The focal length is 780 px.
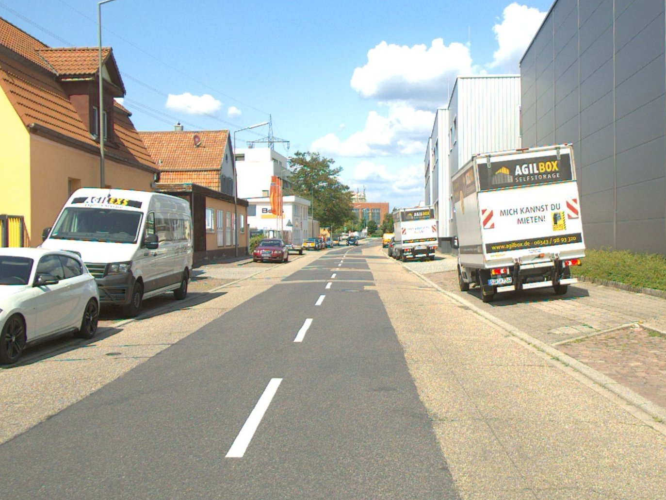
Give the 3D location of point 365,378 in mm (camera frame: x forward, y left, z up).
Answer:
(8430, -352, -1317)

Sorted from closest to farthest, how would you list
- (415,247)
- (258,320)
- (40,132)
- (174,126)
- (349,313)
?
(258,320) → (349,313) → (40,132) → (415,247) → (174,126)

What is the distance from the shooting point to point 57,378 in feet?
29.9

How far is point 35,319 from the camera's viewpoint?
10.9 metres

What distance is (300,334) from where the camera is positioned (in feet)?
40.5

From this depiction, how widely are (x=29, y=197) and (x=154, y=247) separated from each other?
524 centimetres

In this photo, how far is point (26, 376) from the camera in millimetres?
9403

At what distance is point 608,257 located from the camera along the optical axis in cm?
2247

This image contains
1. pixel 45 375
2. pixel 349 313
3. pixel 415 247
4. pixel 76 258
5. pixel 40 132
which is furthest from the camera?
pixel 415 247

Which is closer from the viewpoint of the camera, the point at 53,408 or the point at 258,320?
the point at 53,408

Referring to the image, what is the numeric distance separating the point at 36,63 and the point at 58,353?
1449 centimetres

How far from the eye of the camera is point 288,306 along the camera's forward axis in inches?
683

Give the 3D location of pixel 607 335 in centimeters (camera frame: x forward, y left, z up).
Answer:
(1182, -419, -125)

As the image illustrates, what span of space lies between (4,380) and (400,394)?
4602mm

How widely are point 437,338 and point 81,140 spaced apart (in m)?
15.2

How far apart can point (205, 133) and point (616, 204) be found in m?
50.4

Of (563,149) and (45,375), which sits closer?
(45,375)

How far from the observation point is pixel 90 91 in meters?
25.1

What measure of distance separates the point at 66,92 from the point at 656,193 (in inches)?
703

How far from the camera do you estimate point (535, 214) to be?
17115 mm

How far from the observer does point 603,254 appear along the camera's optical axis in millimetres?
24329

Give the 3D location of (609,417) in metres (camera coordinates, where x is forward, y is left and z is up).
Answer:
(6.84, -2.44, -1.41)

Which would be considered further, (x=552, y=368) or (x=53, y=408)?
(x=552, y=368)
